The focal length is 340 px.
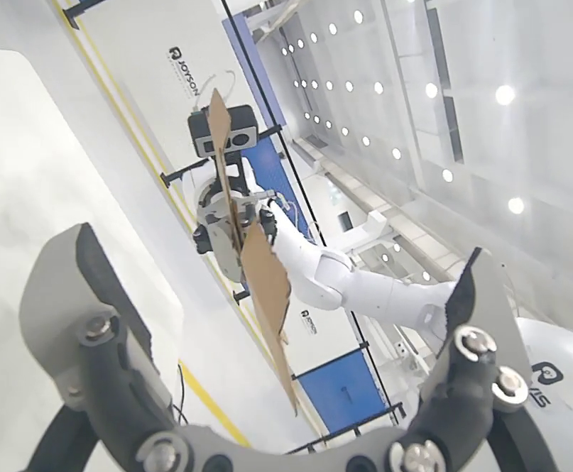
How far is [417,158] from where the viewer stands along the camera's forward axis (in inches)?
246.89

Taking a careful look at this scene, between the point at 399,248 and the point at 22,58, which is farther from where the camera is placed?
the point at 399,248

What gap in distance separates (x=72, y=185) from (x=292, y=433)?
3717 mm

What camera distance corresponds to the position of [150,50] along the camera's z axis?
2.727m

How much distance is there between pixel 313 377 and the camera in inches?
169.18

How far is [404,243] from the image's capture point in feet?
21.629

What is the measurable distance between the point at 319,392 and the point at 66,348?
15.742 ft

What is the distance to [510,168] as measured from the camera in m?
4.600

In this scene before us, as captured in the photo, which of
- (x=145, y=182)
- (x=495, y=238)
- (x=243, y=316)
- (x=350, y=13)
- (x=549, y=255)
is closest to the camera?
(x=145, y=182)

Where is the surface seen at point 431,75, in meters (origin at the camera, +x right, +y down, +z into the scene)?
(2.297, -2.545, 5.249)

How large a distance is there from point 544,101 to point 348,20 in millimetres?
3991

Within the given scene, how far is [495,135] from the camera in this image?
459.0cm

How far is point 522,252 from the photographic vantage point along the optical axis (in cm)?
507.5

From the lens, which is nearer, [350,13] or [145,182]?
[145,182]

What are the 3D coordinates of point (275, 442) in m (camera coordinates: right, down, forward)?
(-0.094, 1.813, 2.958)

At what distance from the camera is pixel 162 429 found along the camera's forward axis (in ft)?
0.218

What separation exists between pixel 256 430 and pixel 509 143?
4.647 meters

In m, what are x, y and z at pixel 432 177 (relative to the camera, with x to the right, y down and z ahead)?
(2.747, -1.098, 6.323)

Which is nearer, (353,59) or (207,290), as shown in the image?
(207,290)

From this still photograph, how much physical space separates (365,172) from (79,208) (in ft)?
24.234

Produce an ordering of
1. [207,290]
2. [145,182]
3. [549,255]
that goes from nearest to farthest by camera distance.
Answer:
[145,182] → [207,290] → [549,255]

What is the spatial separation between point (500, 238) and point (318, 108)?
4.572 m

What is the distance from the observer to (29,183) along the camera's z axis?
45.1cm
